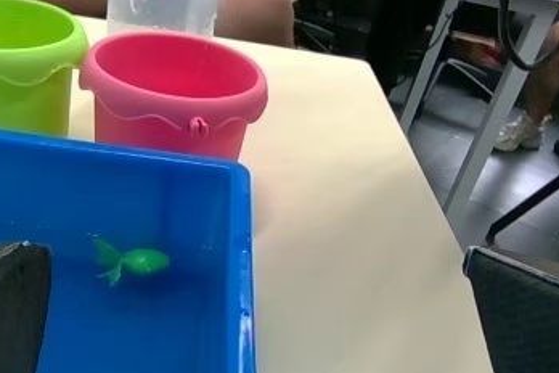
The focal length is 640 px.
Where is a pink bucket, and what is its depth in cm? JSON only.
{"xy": [166, 77], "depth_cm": 46.2}
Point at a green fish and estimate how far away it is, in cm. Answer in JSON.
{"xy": [140, 261], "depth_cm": 33.3}
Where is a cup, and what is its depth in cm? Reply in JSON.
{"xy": [140, 4], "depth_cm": 53.6}
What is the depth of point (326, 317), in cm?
35.6
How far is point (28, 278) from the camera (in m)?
0.09
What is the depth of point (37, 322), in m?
0.10
